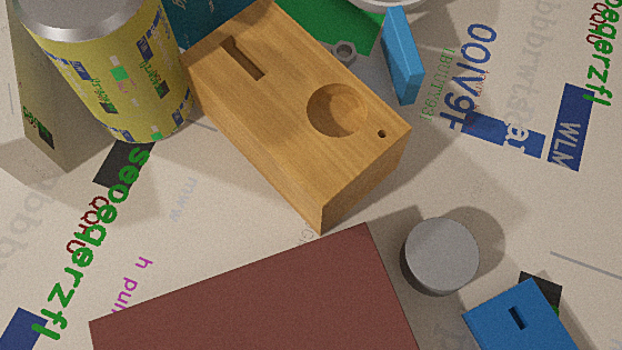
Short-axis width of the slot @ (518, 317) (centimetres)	0.6
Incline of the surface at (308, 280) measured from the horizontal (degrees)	0
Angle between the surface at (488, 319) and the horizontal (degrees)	0
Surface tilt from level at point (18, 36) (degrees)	90
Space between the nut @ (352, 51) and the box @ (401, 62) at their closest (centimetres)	2.0
